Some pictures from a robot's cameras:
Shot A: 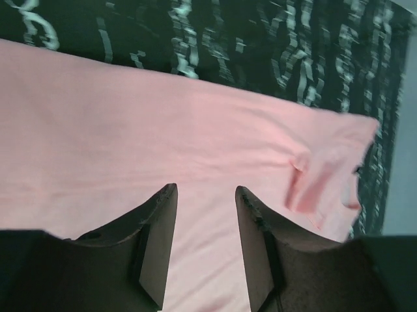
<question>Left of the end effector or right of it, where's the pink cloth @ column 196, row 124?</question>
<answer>Left.</answer>
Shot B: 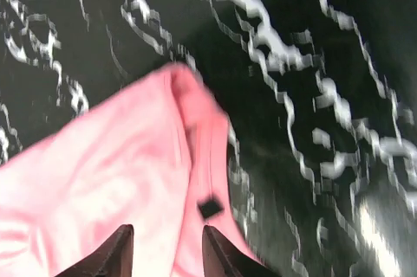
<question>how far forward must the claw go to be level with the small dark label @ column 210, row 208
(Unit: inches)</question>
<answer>3.0 inches.</answer>
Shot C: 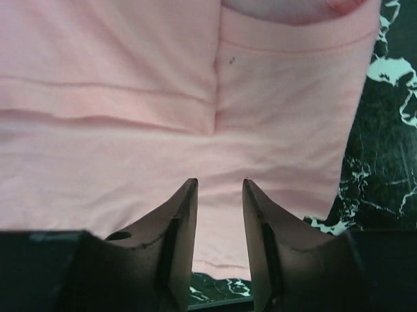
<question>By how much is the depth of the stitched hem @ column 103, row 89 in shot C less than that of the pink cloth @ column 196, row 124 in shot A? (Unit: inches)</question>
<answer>4.7 inches.</answer>
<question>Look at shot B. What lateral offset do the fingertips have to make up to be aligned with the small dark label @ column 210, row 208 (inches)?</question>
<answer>Right: 1.3 inches.</answer>
